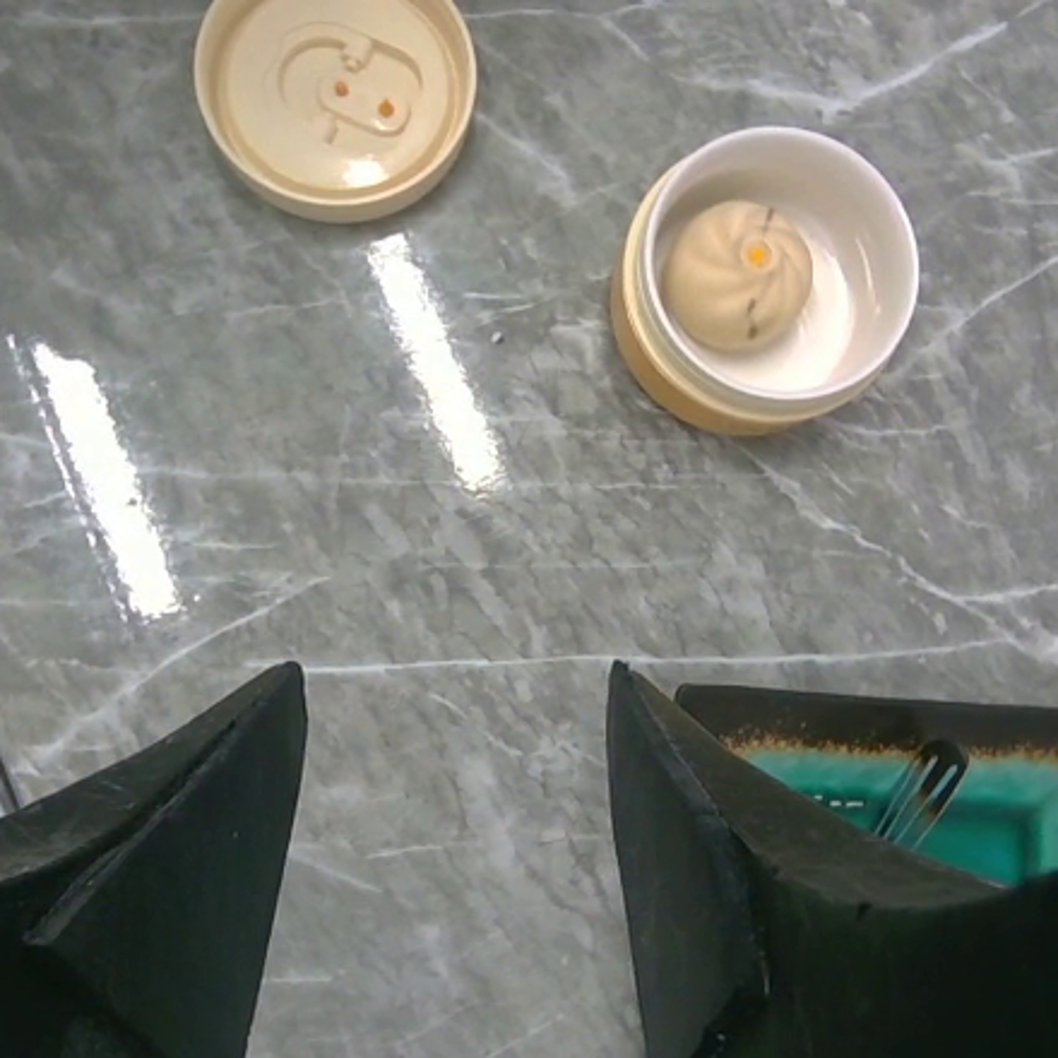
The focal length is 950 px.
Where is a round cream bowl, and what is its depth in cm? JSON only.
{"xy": [833, 193], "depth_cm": 37.9}
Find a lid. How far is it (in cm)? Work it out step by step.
Location: (335, 102)
Edges: (203, 110), (470, 110)
Span in the image = 470 - 203 = 267 px
Actual span ≈ 11.2 cm
Distance = focal length * actual span / span in the image = 950 * 11.2 / 267 = 39.9 cm
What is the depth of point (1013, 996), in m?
0.039
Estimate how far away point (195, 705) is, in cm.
38.8
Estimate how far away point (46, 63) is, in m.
0.403
